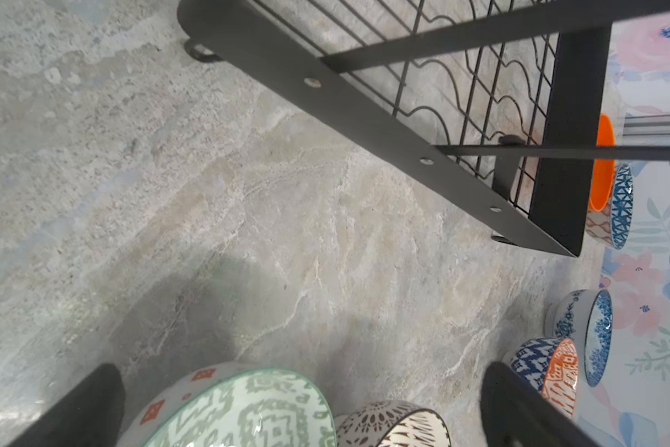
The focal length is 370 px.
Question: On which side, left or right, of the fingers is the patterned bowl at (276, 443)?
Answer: left

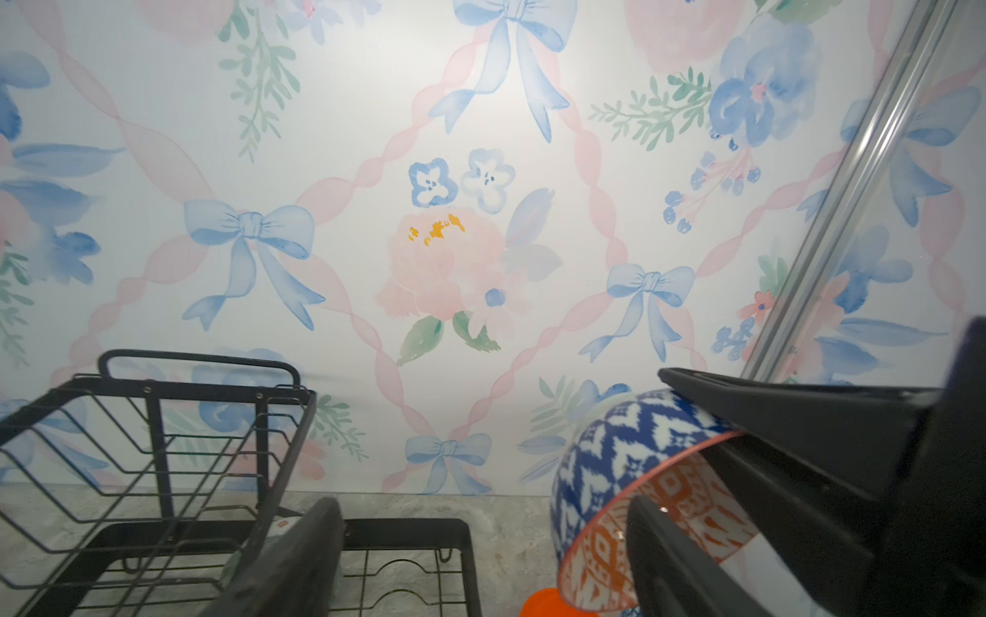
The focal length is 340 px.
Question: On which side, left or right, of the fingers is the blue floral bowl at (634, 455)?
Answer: right

